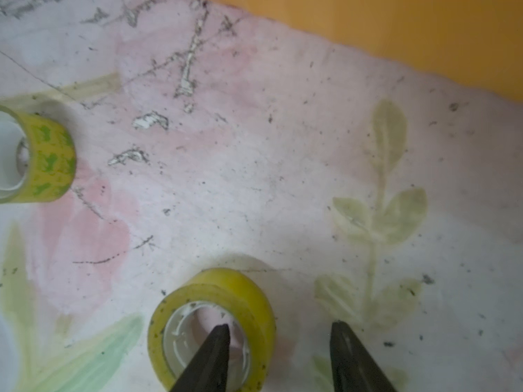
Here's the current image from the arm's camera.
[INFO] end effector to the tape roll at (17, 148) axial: 51 millimeters
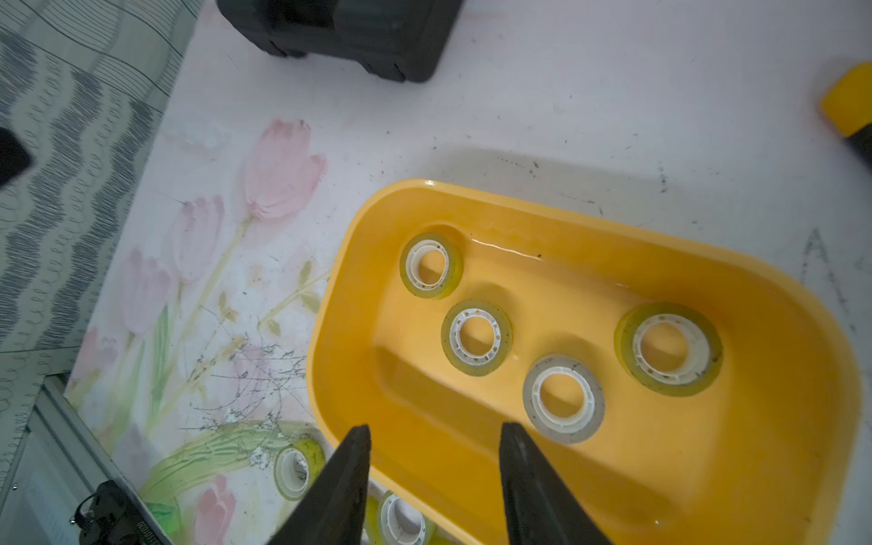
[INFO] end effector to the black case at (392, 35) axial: 214 millimeters
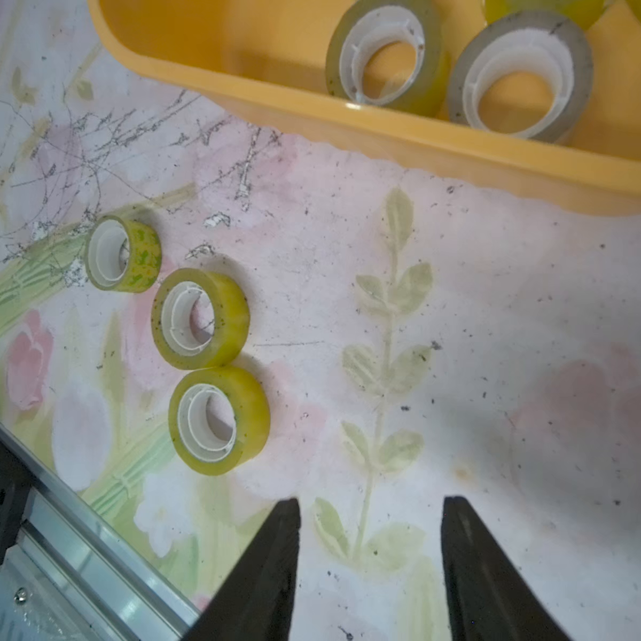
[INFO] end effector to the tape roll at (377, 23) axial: 119 millimeters
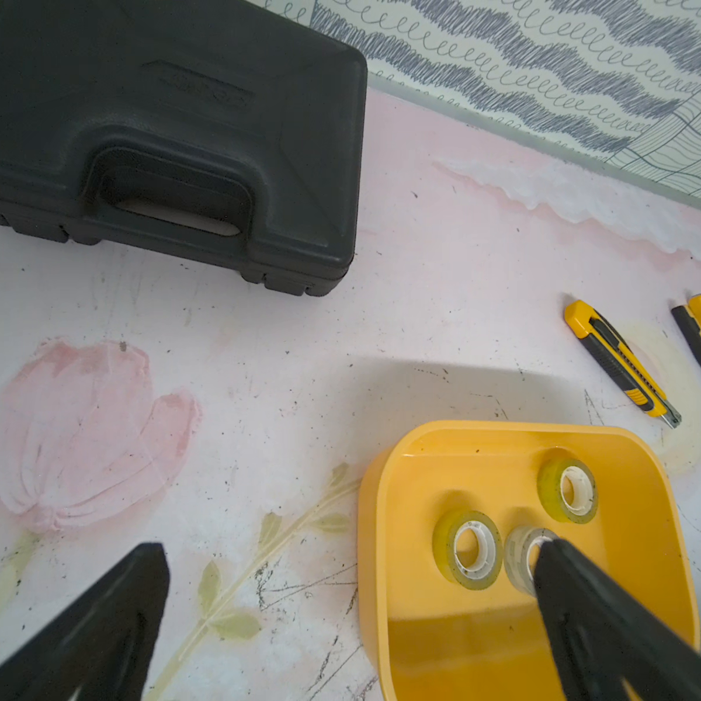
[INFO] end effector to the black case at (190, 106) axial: 221 millimeters
